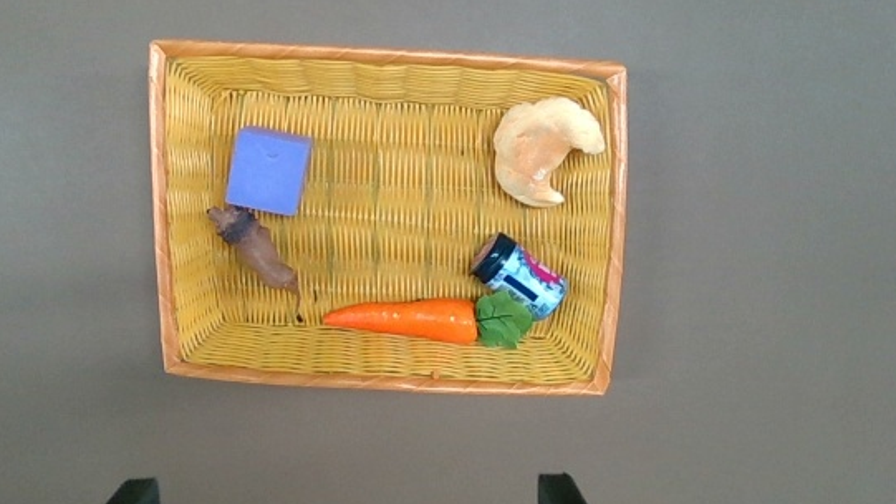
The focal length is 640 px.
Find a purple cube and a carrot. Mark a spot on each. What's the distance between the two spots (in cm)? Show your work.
Purple cube: at (269, 169), depth ≈ 53.1 cm
Carrot: at (406, 319), depth ≈ 59.1 cm
Difference in the image plane ≈ 17.3 cm
Depth difference = 59.1 − 53.1 = 6.0 cm
Distance = √(difference in the image plane² + depth difference²) = √(17.3² + 6.0²) = 18.3 cm
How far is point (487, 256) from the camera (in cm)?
56.3
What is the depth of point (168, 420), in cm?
62.9
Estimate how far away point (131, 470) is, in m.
0.636
